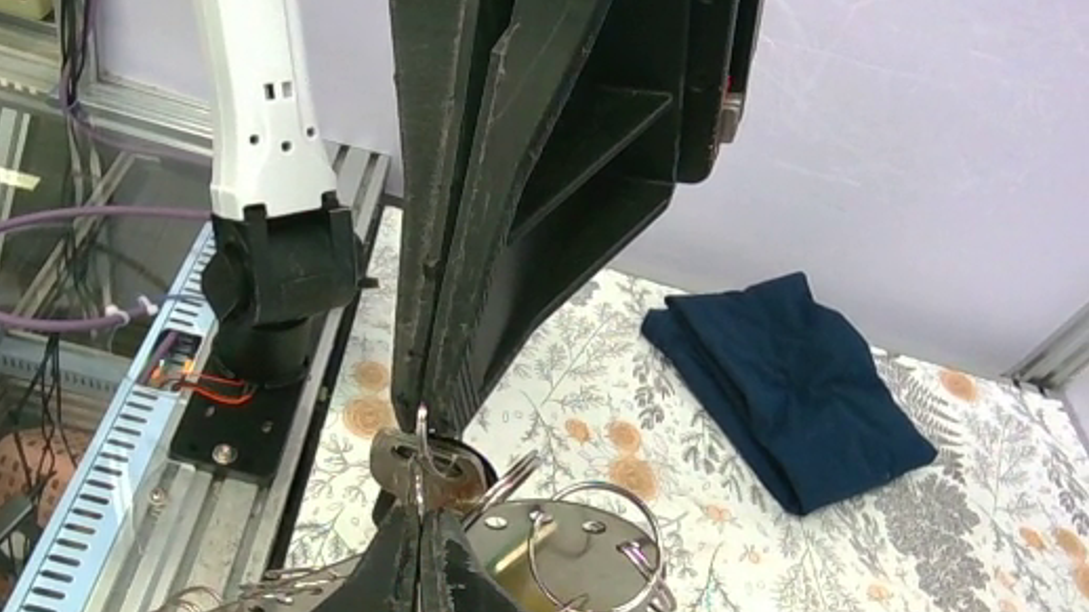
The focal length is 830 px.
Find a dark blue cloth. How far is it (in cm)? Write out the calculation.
Pixel: (778, 369)
Edge pixels: (719, 294), (875, 487)
Span in the image = sqrt((875 - 719)**2 + (487 - 294)**2) = 248 px
Physical span ~ 20.9 cm
Depth = focal length * physical span / span in the image = 830 * 20.9 / 248 = 69.9 cm
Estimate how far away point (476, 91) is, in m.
0.14
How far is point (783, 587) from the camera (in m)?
0.59
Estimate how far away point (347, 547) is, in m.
0.52
